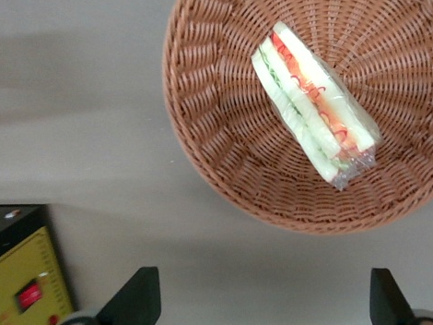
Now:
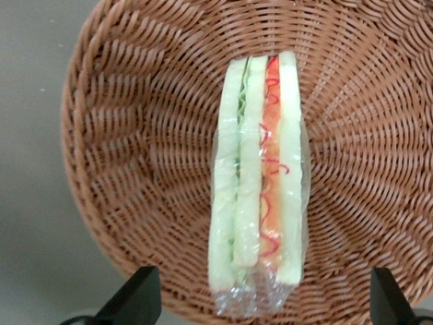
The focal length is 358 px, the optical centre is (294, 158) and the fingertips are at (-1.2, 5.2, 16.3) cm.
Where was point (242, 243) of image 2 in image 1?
[326, 145]
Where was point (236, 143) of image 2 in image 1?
[286, 98]
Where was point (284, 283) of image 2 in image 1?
[365, 149]
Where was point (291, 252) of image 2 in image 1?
[357, 128]
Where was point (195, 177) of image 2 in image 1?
[287, 144]
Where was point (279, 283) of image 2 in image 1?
[361, 150]
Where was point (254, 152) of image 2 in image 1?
[299, 94]
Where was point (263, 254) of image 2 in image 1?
[341, 141]
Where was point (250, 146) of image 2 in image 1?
[294, 93]
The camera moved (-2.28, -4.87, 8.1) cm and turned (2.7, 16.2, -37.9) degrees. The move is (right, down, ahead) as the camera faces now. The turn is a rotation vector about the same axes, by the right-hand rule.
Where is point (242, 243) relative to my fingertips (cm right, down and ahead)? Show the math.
In image 1: (326, 145)
Lens distortion: small
Without the rotation = (326, 145) rotated by (-2.7, -16.2, 37.9) degrees = (227, 151)
Parallax in y = 151 - 243 = -92 px
Pixels from centre = 151 - 158 = -7 px
Depth = (focal length * move down - pixels from centre * move ahead) / parallax = (358 * (-4.87) - (-7) * 8.1) / (-92) = (-1743.46 - (-56.7)) / (-92) = -1686.76 / (-92) = 18.3 cm
Right of the camera = (x - centre x) * depth / focal length = (242 - 294) * 18.3 / 358 = -2.7 cm
Down from the camera = (y - centre y) * depth / focal length = (243 - 158) * 18.3 / 358 = 4.3 cm
From the fingertips = (right, down, depth) - fingertips = (-2.7, 4.3, 18.3) - (-1.2, 5.2, 16.3) = (-1.5, -0.9, 2.0) cm
Between the fingers? no
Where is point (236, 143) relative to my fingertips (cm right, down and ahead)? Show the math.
In image 1: (286, 98)
Lens distortion: small
Without the rotation = (286, 98) rotated by (-2.7, -16.2, 37.9) degrees = (224, 88)
Parallax in y = 88 - 143 = -55 px
Pixels from centre = 88 - 158 = -70 px
Depth = (focal length * move down - pixels from centre * move ahead) / parallax = (358 * (-4.87) - (-70) * 8.1) / (-55) = (-1743.46 - (-567)) / (-55) = -1176.46 / (-55) = 21.4 cm
Right of the camera = (x - centre x) * depth / focal length = (236 - 294) * 21.4 / 358 = -3.5 cm
Down from the camera = (y - centre y) * depth / focal length = (143 - 158) * 21.4 / 358 = -0.9 cm
From the fingertips = (right, down, depth) - fingertips = (-3.5, -0.9, 21.4) - (-1.2, 5.2, 16.3) = (-2.3, -6.1, 5.1) cm
Between the fingers? no
